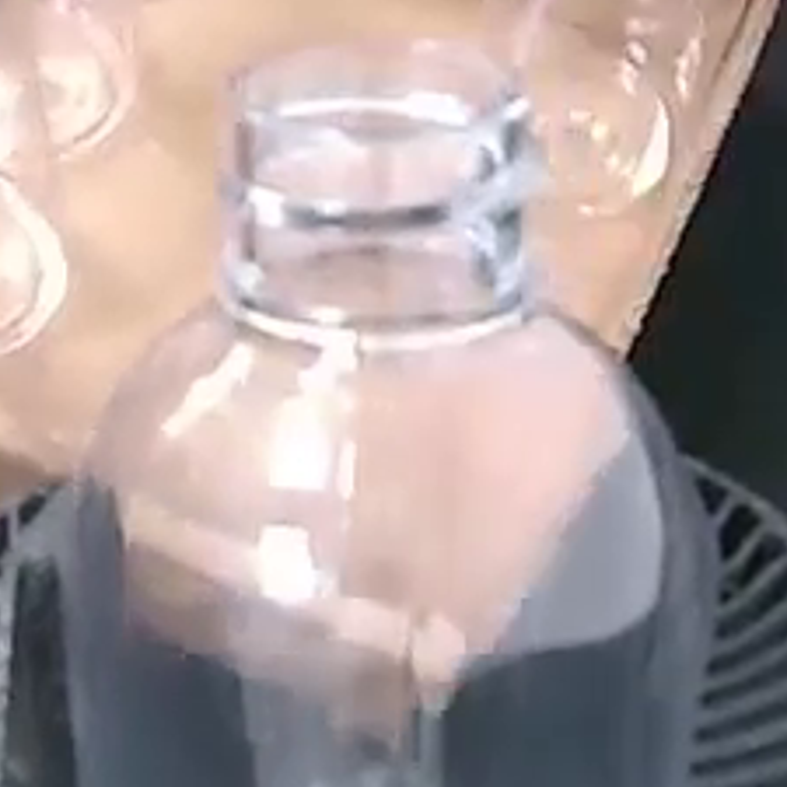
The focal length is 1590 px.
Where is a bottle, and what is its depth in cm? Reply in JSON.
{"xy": [379, 543], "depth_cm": 9.8}
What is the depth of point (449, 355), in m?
0.103
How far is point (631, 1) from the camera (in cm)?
24.6
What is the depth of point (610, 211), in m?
0.280
